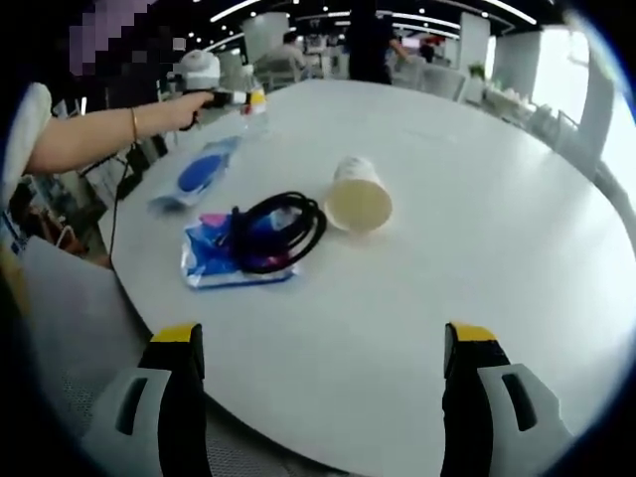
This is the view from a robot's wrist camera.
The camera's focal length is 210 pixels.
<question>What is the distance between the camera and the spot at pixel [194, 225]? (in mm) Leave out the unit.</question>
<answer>220</answer>
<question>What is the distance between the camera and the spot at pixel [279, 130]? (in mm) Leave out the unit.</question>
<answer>442</answer>
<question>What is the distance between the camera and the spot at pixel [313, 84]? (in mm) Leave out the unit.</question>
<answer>805</answer>
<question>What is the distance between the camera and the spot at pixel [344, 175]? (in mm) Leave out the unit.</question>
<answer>205</answer>
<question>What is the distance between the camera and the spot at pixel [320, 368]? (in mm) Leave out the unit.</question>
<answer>149</answer>
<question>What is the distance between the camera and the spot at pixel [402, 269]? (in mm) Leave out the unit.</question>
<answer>202</answer>
